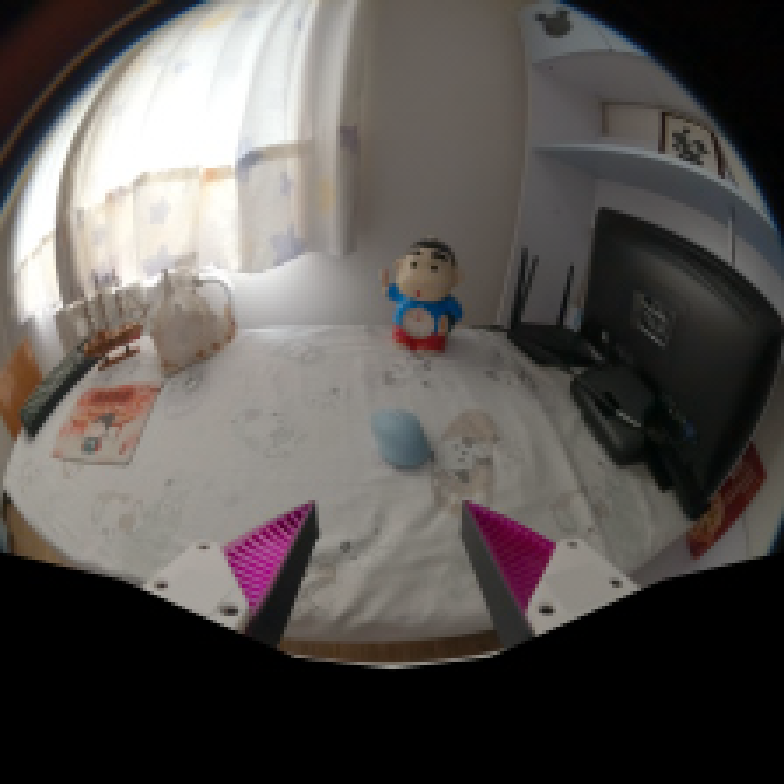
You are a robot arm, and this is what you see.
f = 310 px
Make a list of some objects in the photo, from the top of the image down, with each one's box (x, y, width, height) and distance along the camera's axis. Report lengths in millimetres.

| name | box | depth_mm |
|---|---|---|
| cartoon boy figurine | [382, 238, 80, 116] | 495 |
| light blue computer mouse | [371, 410, 59, 59] | 379 |

